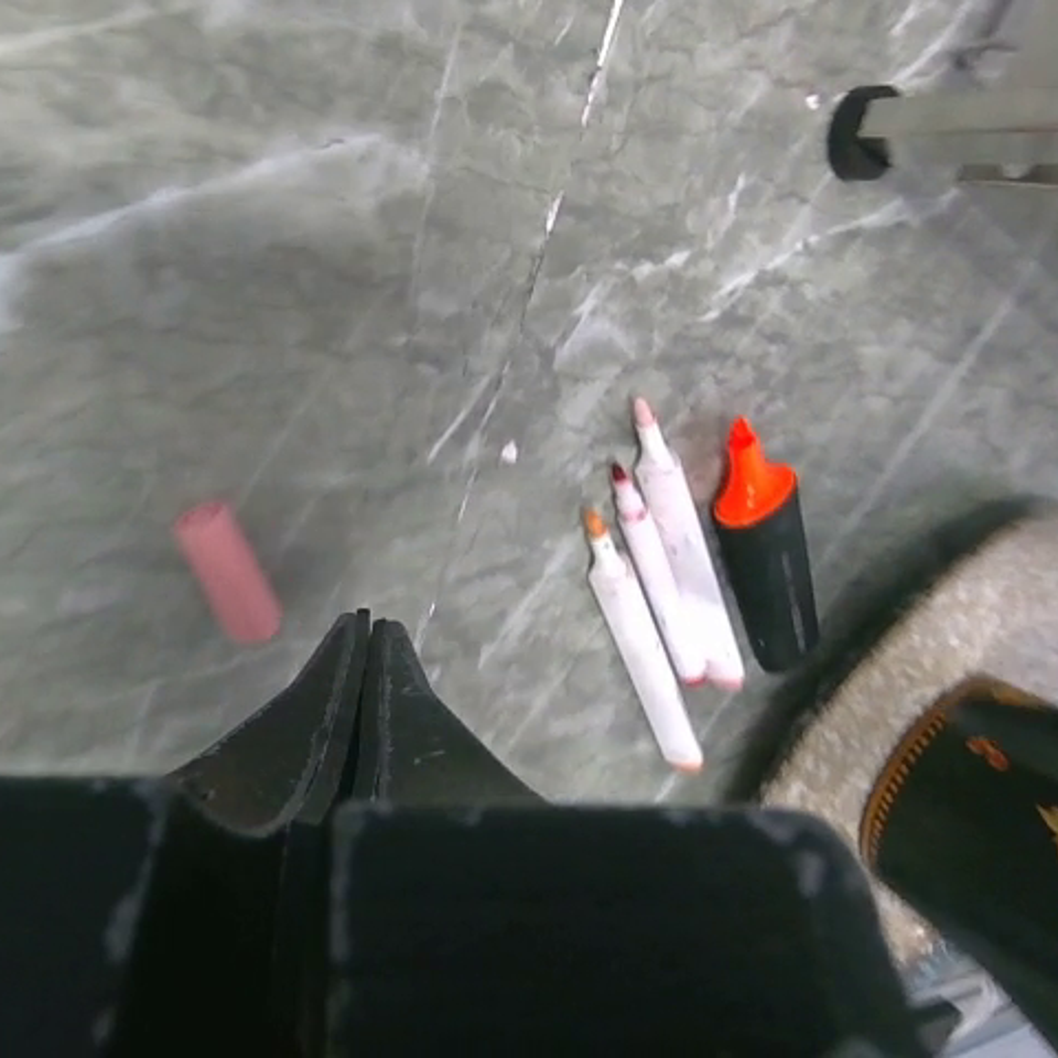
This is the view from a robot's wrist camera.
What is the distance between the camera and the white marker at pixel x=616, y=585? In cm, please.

23.7 centimetres

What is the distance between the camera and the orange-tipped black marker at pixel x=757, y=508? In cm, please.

24.5 centimetres

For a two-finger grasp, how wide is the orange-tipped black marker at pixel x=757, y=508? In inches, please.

1.1 inches

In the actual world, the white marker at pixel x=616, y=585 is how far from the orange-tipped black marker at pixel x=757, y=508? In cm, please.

4.8 centimetres

